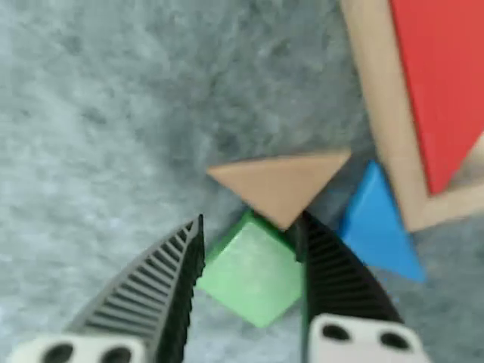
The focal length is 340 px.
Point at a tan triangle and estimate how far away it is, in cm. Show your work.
Position in the image: (280, 182)
Opposite edges: (277, 155), (286, 229)
Span in the image = sqrt((286 - 277)^2 + (229 - 155)^2) = 75 px
Physical span ≈ 2.5 cm
Depth = focal length * physical span / span in the image = 340 * 2.5 / 75 = 11.3 cm
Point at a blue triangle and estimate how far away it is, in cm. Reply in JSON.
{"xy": [375, 226], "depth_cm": 11.7}
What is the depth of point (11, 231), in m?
0.132
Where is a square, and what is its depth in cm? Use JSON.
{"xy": [253, 272], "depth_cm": 12.3}
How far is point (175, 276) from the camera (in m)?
0.094
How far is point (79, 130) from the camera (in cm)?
11.5
